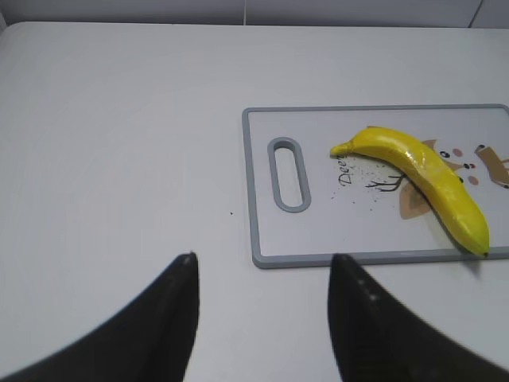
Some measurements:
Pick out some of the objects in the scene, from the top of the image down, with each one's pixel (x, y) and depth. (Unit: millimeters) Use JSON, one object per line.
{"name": "yellow banana", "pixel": [444, 190], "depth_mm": 397}
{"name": "white cutting board", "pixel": [361, 208], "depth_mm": 414}

